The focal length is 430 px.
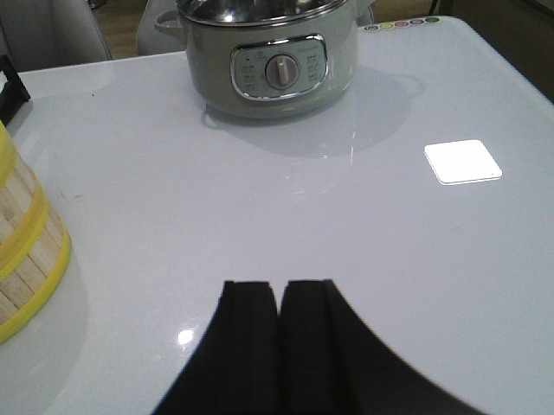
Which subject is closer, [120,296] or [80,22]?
[120,296]

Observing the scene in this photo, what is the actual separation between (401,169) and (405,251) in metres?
0.123

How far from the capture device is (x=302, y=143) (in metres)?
0.549

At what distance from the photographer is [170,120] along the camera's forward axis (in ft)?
2.058

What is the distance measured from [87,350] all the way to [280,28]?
15.29 inches

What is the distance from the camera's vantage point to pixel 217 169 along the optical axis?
53.0 cm

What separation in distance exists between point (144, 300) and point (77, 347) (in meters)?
0.066

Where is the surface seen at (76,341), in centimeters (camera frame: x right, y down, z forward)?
(-17.2, 12.6, 37.4)

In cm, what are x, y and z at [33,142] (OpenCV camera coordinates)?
(-34.8, -8.0, 62.1)

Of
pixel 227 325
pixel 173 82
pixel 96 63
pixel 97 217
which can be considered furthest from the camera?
pixel 96 63

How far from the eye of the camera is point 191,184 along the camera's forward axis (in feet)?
1.684

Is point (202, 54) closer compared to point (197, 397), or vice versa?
point (197, 397)

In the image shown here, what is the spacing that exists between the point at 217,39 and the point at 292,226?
24.7 centimetres

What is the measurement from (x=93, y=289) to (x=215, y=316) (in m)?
0.359

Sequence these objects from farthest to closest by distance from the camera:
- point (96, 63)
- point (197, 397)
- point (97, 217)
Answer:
point (96, 63) > point (97, 217) > point (197, 397)

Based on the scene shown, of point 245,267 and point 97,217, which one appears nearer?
point 245,267

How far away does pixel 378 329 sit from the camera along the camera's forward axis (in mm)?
349

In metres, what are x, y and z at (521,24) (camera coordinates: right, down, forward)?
(0.673, -0.471, 1.169)

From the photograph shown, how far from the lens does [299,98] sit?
55.0 cm

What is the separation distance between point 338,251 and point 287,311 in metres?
0.310

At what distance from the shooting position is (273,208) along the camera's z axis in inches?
18.16

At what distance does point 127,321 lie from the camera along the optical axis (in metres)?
0.384

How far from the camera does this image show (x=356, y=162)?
0.507 m
